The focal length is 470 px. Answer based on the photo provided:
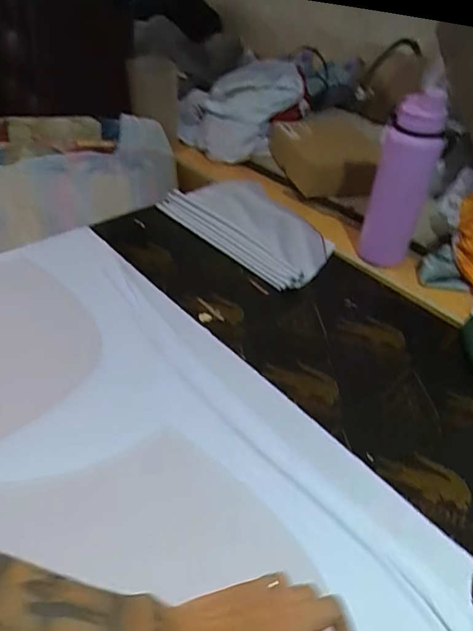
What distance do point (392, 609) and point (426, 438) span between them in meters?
0.217

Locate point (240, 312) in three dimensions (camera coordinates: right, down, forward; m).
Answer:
(0.006, -0.005, 0.757)

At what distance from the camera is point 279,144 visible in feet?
3.579

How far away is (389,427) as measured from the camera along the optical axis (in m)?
0.615

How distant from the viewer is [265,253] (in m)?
0.834

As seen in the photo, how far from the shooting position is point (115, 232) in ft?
3.047

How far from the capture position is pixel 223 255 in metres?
0.841

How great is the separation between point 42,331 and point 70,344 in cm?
5.1

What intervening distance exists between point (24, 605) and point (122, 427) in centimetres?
29.5

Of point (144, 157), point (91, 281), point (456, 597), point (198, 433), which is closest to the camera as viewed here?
point (456, 597)

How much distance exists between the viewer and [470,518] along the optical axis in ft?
1.732

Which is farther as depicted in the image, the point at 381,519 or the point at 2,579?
the point at 381,519

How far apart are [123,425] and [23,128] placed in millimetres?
665

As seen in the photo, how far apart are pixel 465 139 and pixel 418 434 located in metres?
0.659

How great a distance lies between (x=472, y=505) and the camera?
539 mm

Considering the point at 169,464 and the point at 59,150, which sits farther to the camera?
the point at 59,150

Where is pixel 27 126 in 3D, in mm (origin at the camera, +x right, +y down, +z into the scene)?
(-410, -371, 921)

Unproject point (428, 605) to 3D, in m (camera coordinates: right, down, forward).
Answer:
(0.187, 0.282, 0.455)

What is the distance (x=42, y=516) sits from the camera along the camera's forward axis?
505mm

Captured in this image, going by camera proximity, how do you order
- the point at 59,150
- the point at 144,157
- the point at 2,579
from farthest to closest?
the point at 144,157 → the point at 59,150 → the point at 2,579

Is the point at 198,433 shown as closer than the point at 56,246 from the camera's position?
Yes

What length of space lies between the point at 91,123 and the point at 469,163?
78.4 centimetres

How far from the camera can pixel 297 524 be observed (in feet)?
1.659
